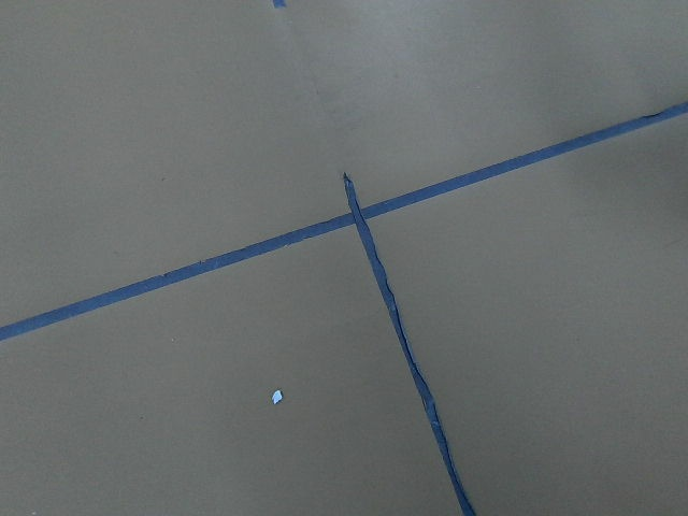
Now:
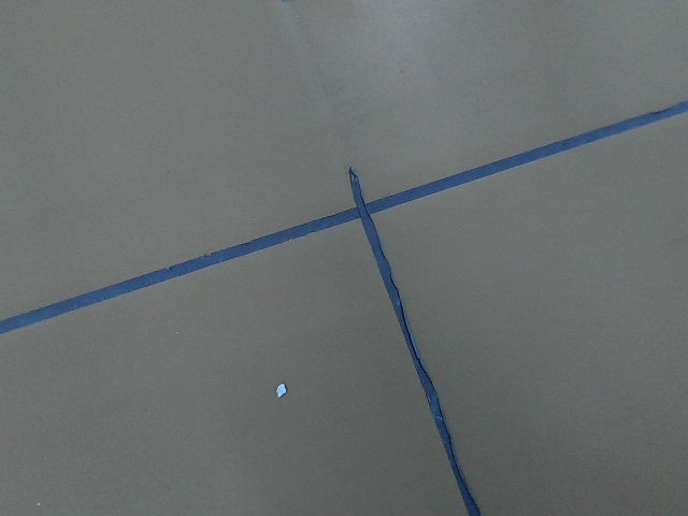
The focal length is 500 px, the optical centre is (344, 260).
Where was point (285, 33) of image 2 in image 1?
[279, 40]
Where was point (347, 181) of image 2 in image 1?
[342, 186]
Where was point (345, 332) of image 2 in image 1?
[341, 338]
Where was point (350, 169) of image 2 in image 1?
[345, 174]
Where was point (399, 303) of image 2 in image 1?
[394, 308]
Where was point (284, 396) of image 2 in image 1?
[279, 402]
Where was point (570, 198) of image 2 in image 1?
[564, 202]
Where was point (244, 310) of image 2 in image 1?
[239, 316]
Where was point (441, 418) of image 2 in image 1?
[437, 424]
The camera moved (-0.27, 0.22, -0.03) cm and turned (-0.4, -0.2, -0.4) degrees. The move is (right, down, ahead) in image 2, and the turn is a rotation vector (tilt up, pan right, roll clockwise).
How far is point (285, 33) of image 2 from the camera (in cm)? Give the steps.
Match in image 1: (279, 40)
Lens distortion: small
Corrected for the turn = (279, 40) rotated by (0.4, 0.2, 0.4) degrees = (282, 35)
Shift in x = 282 - 285 = -3 px, too small to triangulate
Estimated depth ≈ 45.2 cm
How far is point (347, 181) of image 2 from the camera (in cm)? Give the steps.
Match in image 1: (342, 186)
Lens distortion: small
Corrected for the turn = (342, 186) rotated by (0.4, 0.2, 0.4) degrees = (344, 182)
Shift in x = 344 - 347 = -3 px, too small to triangulate
Estimated depth ≈ 43.1 cm
